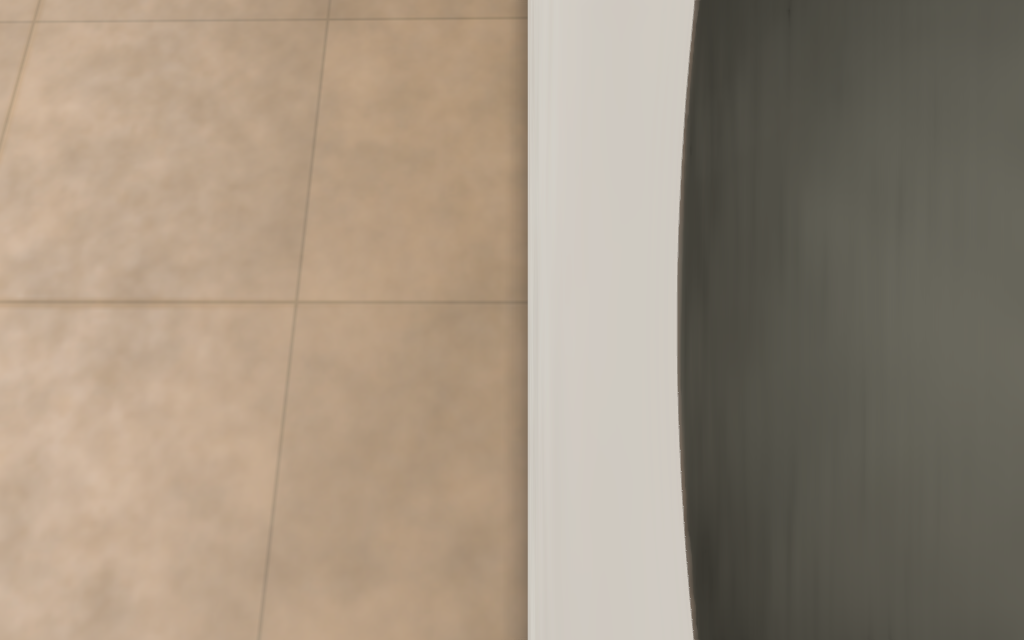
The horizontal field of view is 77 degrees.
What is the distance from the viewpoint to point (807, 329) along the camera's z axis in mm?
194

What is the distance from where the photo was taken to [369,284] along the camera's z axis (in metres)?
1.133

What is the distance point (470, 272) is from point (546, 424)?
1.009m

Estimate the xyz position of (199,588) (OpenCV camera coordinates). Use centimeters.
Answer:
(-47.8, 41.0, 99.2)

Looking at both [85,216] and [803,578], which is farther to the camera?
[85,216]

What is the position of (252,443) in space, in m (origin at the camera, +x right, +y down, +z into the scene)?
(-0.422, 0.201, 1.056)

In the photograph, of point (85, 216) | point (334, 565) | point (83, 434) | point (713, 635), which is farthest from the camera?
point (85, 216)

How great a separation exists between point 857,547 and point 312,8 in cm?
142.4

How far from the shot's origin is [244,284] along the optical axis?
113.8cm

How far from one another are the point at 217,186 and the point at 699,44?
1091 millimetres

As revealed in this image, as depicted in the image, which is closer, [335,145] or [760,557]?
[760,557]

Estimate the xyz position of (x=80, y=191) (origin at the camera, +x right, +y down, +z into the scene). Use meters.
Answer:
(-0.797, -0.237, 1.199)

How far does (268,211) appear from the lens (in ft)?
3.868

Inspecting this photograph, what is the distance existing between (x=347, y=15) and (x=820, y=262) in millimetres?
1335

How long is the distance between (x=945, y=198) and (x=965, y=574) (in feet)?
0.241

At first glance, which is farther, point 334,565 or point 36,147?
point 36,147

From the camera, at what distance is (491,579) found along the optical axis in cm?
98.8

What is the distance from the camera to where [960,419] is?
126mm

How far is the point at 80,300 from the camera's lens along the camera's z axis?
3.723ft

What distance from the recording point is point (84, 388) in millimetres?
1088

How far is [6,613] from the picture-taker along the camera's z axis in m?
0.987

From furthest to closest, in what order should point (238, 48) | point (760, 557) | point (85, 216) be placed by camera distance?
point (238, 48)
point (85, 216)
point (760, 557)

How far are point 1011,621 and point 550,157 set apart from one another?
114mm
